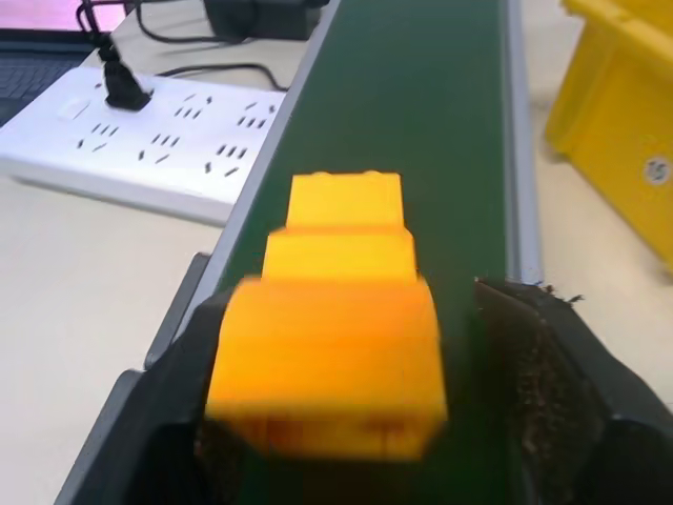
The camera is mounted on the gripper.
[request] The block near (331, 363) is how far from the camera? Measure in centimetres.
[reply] 6.5 centimetres
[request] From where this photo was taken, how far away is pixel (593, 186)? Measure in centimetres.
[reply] 21.6 centimetres
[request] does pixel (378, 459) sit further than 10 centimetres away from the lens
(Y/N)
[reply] N
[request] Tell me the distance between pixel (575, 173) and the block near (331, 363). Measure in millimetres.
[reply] 217 millimetres
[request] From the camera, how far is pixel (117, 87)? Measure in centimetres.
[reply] 25.4 centimetres
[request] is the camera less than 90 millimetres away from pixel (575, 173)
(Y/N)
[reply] N
